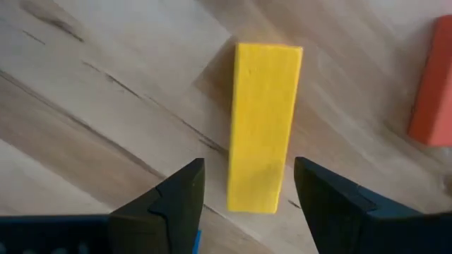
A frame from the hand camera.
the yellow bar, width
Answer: 1.1 inches
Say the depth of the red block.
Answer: 4.4 inches
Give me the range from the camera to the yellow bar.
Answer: 4.3 inches
